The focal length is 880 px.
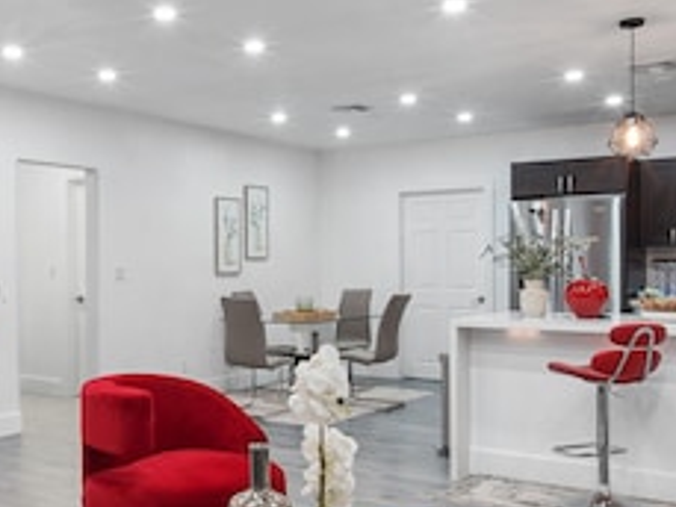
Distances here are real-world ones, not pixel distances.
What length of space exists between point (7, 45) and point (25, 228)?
374 centimetres

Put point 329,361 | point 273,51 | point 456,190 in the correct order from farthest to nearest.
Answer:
point 456,190, point 273,51, point 329,361

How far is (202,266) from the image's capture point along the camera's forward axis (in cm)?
848

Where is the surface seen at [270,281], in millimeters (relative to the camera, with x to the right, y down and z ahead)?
(-786, 309, 9525)

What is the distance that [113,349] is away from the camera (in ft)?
24.3

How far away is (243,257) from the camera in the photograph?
9.11 meters

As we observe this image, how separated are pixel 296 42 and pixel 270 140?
3.97m

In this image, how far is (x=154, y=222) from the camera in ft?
26.0

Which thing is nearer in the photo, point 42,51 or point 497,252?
point 42,51

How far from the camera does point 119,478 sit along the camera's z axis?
131 inches

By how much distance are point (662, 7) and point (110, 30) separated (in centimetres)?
304

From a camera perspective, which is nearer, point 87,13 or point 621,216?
point 87,13

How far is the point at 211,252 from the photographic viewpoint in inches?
338

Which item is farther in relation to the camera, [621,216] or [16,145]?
[621,216]

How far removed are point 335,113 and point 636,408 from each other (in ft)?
13.0

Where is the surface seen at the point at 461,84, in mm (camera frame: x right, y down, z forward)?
(891, -1286, 6931)

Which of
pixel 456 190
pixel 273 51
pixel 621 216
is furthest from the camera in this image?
pixel 456 190

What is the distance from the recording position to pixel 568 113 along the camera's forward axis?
8340 mm

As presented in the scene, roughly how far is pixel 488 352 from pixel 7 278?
3.47 meters

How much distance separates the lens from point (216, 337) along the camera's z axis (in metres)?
8.70

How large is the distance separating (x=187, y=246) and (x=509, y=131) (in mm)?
3482

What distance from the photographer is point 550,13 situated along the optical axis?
16.7 feet

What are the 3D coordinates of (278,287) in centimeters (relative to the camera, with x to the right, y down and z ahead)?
(-70, 38, 966)
